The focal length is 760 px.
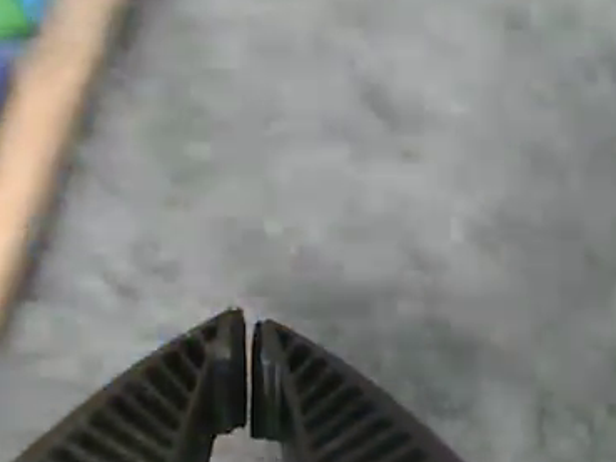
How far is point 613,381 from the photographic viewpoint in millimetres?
164

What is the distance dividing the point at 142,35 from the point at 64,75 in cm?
2.1

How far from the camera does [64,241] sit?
0.148m

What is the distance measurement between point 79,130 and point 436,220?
7.6 centimetres

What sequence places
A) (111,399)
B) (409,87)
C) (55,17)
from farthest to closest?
(409,87), (55,17), (111,399)

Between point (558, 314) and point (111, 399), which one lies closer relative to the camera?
point (111, 399)

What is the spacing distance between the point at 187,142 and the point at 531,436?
93 millimetres

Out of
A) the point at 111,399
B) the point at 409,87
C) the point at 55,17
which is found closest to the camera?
the point at 111,399

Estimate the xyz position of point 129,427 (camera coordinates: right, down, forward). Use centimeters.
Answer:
(-2.3, 2.5, 9.8)

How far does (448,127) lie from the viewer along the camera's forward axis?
16.3 centimetres

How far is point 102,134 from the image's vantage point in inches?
5.93

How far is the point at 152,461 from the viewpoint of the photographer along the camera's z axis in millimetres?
96

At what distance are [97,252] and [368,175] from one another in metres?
0.057

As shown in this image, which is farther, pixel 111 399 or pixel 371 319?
pixel 371 319

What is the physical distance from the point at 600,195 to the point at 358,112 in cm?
5.6

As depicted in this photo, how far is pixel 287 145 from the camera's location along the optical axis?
15.6 cm

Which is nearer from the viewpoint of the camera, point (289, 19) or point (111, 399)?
point (111, 399)

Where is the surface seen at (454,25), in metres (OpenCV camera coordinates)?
(0.032, -0.045, 0.165)

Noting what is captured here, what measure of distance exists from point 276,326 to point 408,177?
5.0 cm

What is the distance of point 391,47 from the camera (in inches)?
6.38

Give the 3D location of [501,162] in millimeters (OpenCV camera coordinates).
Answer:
(42, -15, 164)

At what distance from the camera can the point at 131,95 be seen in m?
0.152

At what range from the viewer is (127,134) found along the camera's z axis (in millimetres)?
151
